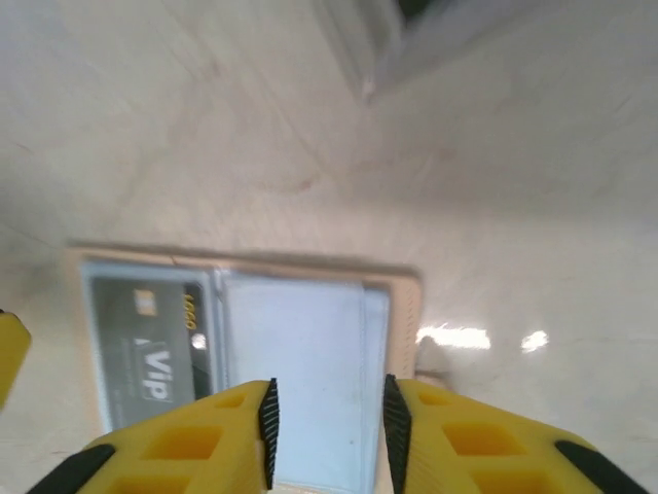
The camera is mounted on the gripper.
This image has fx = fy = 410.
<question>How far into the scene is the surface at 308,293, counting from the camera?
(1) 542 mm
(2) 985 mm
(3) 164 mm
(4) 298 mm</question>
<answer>(3) 164 mm</answer>
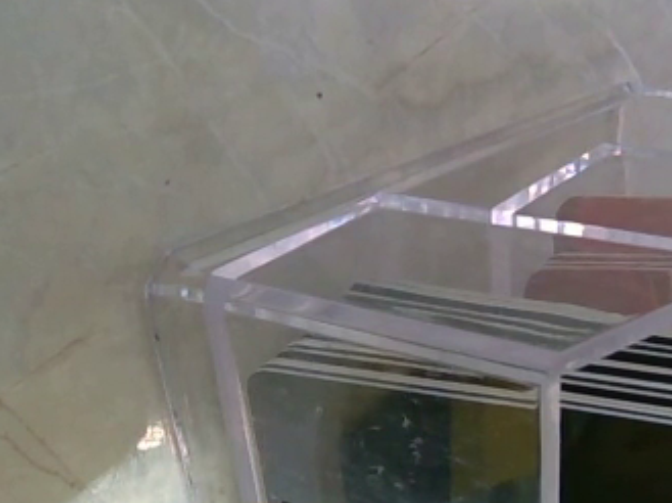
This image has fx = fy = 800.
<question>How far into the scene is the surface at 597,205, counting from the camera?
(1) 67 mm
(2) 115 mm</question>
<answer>(2) 115 mm</answer>
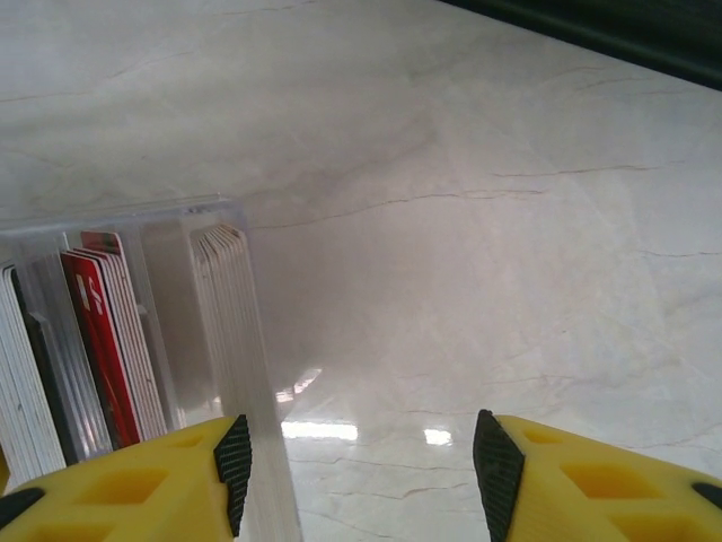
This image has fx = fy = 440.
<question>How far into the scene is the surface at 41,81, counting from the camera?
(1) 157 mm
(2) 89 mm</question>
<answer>(1) 157 mm</answer>
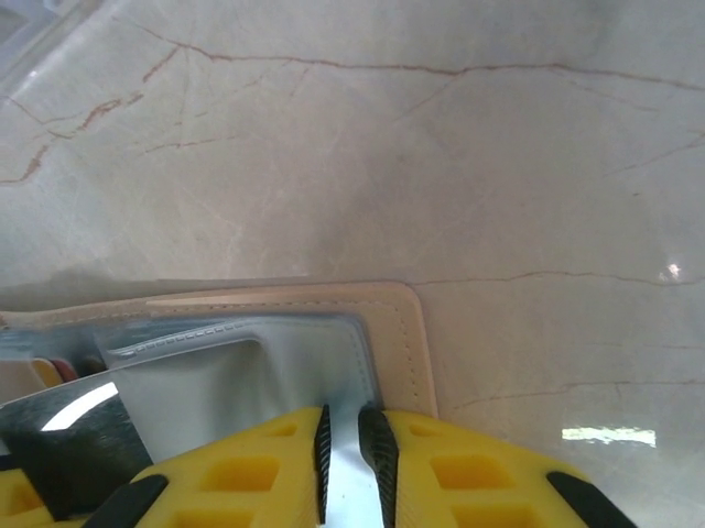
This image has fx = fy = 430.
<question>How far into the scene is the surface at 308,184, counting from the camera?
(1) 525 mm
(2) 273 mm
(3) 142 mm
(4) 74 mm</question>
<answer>(4) 74 mm</answer>
